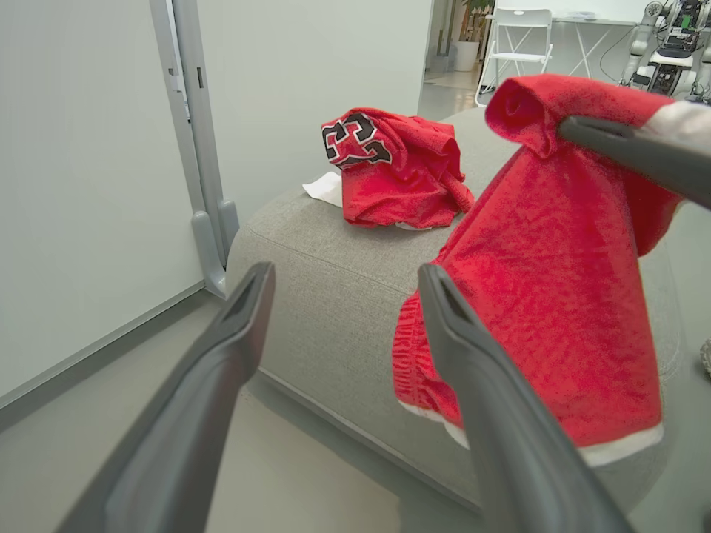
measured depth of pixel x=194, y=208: 75.7 cm
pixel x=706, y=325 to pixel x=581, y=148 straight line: 106.4 cm
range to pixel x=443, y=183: 44.6 cm
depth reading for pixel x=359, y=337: 42.2 cm
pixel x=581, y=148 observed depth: 18.5 cm
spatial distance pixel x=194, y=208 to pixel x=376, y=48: 75.8 cm
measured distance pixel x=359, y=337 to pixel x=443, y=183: 21.2 cm
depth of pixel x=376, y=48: 110.5 cm
